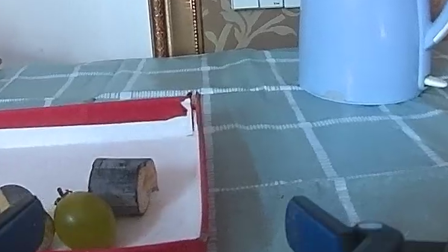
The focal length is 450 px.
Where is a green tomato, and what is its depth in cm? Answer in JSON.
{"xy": [83, 216], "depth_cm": 23.4}
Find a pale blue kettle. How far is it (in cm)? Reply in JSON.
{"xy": [367, 31], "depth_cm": 41.8}
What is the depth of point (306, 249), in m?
0.115
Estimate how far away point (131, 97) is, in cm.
51.1
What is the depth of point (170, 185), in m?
0.305
